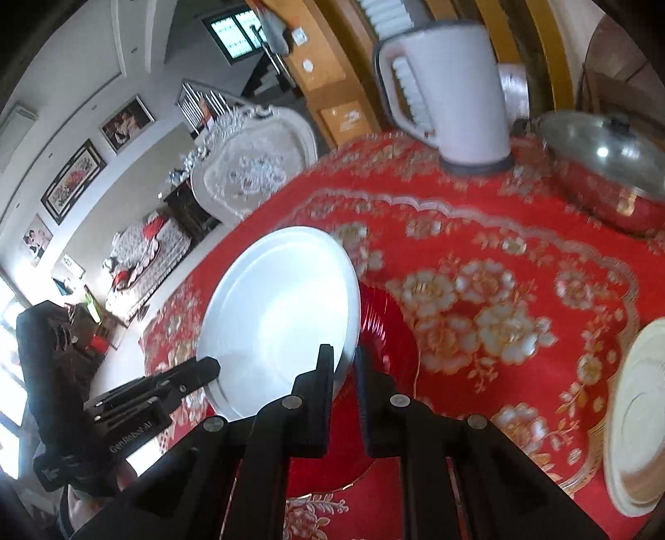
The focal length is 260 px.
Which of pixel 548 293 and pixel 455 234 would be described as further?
pixel 455 234

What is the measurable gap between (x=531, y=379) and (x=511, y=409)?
0.029 m

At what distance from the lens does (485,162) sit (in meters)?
0.315

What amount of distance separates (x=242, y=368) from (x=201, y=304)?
28.6 cm

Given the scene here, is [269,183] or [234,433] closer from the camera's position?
[234,433]

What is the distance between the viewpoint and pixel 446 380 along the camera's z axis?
0.185 metres

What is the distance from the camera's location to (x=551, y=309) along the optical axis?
17.2 cm

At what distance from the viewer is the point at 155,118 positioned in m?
2.579

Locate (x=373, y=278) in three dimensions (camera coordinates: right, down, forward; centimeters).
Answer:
(3.9, -0.8, 28.9)

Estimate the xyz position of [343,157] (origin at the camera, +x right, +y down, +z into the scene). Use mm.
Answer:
(10, -333, 603)

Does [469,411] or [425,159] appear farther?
[425,159]

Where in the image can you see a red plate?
[387,332]

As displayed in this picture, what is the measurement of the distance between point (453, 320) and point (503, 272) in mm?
77

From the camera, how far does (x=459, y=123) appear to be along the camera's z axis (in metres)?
0.289

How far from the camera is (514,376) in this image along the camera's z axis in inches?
6.23

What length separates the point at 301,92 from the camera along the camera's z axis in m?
2.910

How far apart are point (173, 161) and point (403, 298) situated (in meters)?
4.350

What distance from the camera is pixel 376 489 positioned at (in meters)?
0.149
